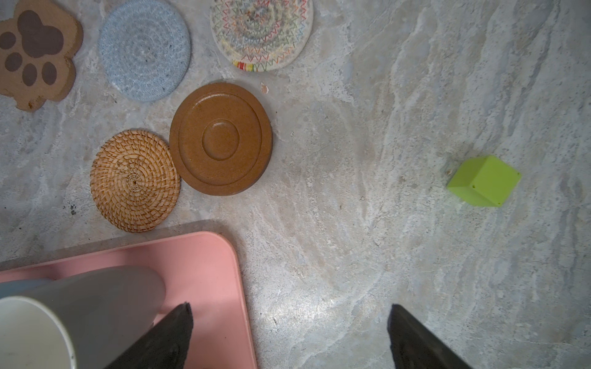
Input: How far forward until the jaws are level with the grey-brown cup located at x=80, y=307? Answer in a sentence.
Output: The forward distance from the fingertips along the gripper's axis to the grey-brown cup located at x=80, y=307 is 1.3 inches.
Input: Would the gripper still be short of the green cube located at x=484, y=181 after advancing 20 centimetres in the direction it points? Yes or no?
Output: no
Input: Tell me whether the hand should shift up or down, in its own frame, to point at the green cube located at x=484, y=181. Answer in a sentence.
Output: To aim directly at the green cube located at x=484, y=181, the end effector must shift, in its own frame, up.
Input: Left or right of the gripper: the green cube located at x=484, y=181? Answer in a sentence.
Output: Horizontally, the green cube located at x=484, y=181 is offset from the gripper to the right.
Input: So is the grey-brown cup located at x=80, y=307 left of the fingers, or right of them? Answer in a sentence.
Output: Relative to my fingers, the grey-brown cup located at x=80, y=307 is on my left.
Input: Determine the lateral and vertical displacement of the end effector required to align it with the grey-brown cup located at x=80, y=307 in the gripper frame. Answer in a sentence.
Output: In gripper coordinates, pointing the fingers straight at the grey-brown cup located at x=80, y=307 calls for a shift of 5.8 inches to the left and 1.7 inches down.
